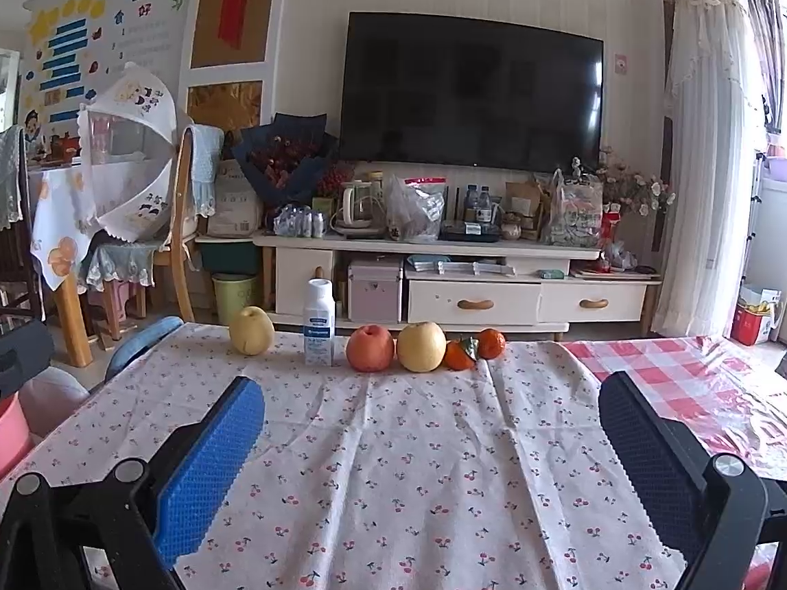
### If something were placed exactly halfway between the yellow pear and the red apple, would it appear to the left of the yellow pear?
no

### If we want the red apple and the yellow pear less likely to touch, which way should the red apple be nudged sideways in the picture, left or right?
right

